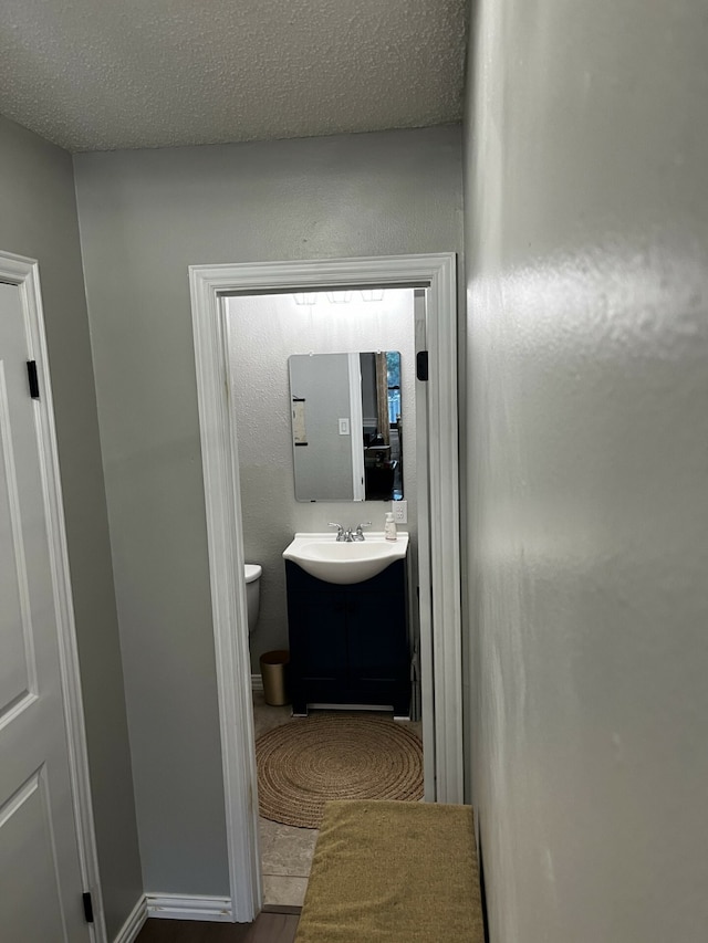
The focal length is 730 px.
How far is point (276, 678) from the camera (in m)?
3.891
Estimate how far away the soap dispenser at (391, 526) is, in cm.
372.9
